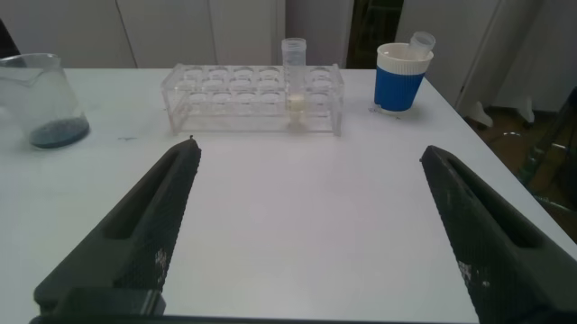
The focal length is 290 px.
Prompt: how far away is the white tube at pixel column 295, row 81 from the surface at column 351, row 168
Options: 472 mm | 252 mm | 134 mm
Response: 134 mm

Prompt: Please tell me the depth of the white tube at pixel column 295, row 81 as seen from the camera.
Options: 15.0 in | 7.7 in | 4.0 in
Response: 15.0 in

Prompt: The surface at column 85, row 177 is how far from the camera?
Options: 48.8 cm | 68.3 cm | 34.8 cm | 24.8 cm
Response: 34.8 cm

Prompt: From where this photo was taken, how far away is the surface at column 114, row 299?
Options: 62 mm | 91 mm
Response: 62 mm

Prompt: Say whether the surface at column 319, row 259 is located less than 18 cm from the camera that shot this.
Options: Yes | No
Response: No

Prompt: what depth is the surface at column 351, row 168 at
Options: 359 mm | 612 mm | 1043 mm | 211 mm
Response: 359 mm

